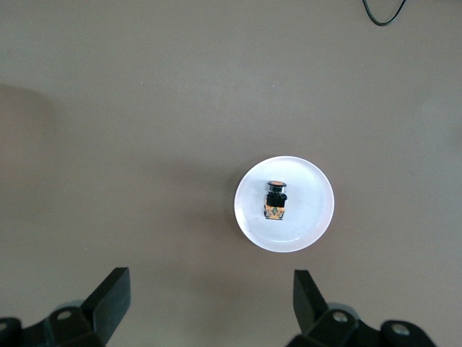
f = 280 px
Is the white plate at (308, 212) less than 940 mm from where the fingers end?
yep
